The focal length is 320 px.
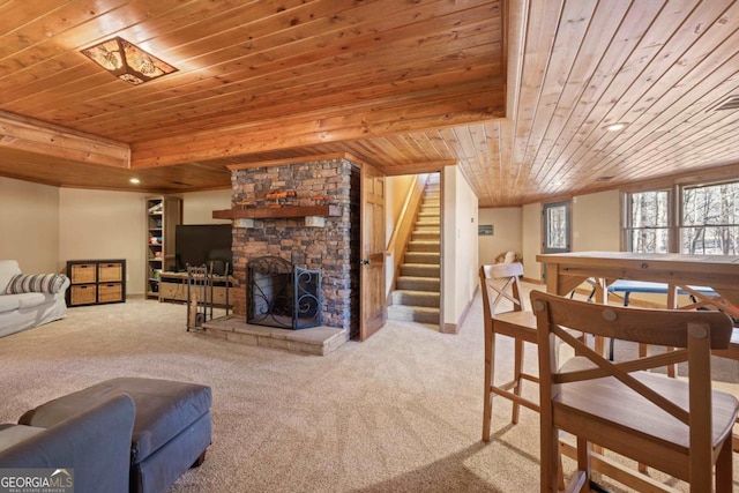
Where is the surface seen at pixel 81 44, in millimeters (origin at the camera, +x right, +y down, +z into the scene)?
(-1820, -1276, 2023)

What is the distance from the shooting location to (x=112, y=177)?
5.08 metres

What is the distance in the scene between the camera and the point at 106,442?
3.12ft

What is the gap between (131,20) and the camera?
5.87ft

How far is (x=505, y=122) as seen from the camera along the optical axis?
264 centimetres

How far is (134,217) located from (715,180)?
32.1 ft

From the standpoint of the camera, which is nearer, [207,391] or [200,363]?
[207,391]

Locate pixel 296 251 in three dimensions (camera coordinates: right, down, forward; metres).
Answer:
(-0.88, 0.06, 3.86)

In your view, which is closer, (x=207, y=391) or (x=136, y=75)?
(x=207, y=391)

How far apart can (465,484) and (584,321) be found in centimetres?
113

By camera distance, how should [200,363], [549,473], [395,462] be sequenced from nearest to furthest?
[549,473], [395,462], [200,363]

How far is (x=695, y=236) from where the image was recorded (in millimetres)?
4895

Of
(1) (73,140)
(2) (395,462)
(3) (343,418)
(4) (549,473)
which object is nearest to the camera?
(4) (549,473)

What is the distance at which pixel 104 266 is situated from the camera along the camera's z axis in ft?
18.3

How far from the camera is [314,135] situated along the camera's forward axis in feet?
10.2

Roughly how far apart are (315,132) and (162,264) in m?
4.94

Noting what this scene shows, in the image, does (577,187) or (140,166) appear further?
(577,187)

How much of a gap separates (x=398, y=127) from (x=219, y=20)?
151cm

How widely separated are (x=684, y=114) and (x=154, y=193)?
791cm

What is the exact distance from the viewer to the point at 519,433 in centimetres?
194

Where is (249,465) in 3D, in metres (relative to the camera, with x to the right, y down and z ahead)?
(-0.62, 1.14, 1.67)

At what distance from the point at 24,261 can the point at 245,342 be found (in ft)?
14.9

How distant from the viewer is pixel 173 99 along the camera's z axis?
9.32 feet
